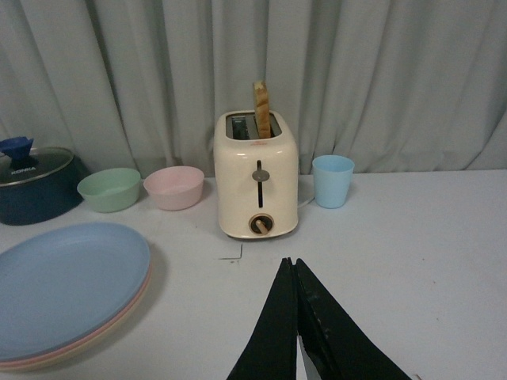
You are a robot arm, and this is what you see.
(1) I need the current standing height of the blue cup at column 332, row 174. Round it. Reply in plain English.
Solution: It stands 3 inches high.
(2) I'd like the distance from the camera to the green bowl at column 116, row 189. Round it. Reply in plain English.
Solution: Close to 26 inches.
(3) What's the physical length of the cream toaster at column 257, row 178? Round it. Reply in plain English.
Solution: 8 inches or so.
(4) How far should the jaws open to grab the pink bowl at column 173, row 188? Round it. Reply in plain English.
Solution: 4 inches wide.
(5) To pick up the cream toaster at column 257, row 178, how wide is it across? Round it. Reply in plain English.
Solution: Close to 5 inches.
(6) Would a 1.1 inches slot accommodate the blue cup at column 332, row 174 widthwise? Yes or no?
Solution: no
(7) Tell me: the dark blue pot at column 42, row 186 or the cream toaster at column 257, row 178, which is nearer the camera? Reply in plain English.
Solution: Looks like the cream toaster.
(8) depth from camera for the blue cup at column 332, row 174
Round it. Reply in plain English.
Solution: 22 inches or so.
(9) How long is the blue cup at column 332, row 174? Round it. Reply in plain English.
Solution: That's around 4 inches.
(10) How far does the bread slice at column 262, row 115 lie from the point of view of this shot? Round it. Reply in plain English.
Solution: 19 inches or so.
